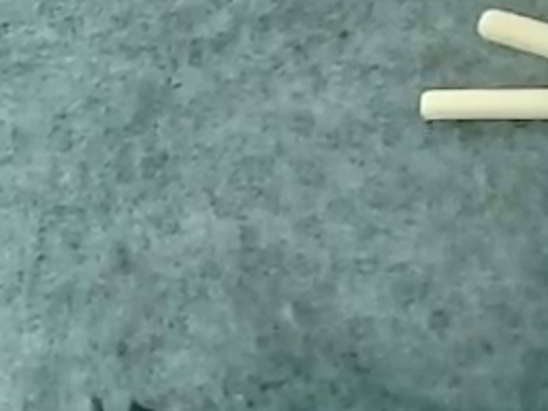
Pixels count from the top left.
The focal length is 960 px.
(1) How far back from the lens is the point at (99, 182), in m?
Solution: Roughly 0.198 m
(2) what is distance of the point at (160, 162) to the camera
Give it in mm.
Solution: Roughly 197 mm
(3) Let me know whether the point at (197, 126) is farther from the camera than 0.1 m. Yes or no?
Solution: Yes
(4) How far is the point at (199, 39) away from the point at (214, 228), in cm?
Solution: Roughly 4.6 cm
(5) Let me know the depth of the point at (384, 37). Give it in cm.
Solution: Roughly 19.7 cm
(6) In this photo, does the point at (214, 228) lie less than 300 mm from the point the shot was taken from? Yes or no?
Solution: Yes
